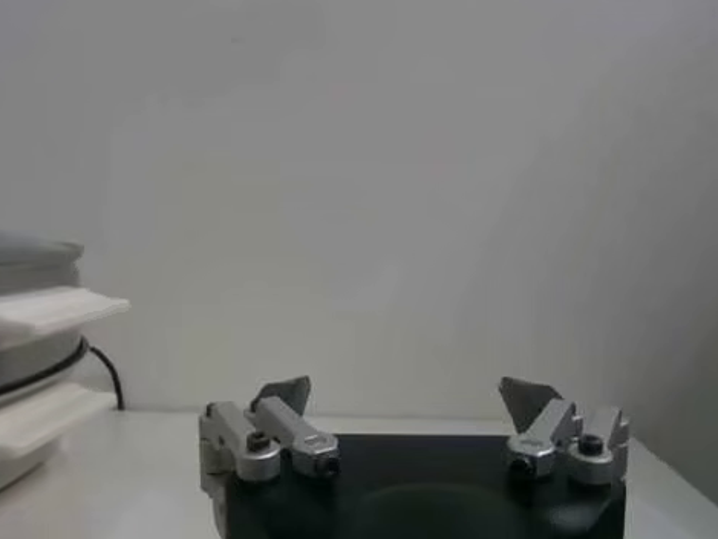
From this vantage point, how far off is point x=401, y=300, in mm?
623mm
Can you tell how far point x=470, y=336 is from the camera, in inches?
24.6in
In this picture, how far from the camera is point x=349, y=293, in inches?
24.6in
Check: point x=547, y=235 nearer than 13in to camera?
no
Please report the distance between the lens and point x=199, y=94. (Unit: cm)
60.6cm
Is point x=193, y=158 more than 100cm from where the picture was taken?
no
